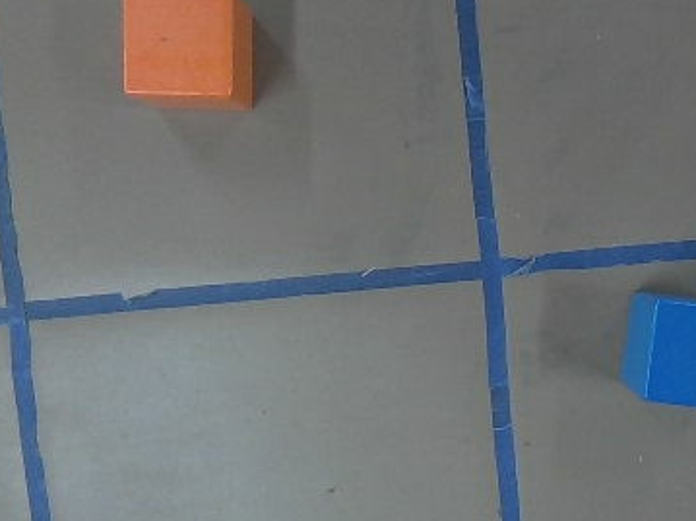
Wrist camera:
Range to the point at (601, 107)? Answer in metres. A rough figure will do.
Estimated at 0.45 metres.
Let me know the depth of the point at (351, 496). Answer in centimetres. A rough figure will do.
47 centimetres.
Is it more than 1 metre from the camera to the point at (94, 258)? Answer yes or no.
no
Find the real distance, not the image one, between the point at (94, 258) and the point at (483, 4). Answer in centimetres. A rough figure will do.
It comes to 24 centimetres.
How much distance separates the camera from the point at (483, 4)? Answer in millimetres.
Depth: 455 millimetres.
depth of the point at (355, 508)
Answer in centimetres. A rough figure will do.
Estimated at 47 centimetres.
